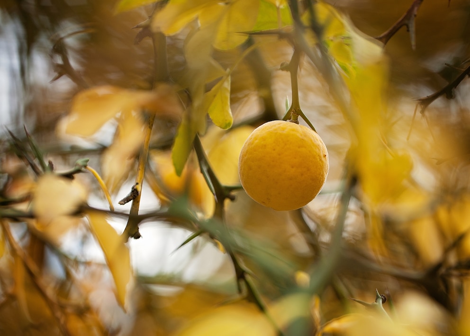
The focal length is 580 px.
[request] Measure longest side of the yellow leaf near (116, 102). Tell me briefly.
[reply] About 49 mm.
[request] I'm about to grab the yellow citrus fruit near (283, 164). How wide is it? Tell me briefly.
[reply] 39 mm, roughly.
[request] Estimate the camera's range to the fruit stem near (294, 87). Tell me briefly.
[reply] I'd estimate 246 mm.
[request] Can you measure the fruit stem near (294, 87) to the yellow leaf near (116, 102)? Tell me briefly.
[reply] Just about 77 mm.
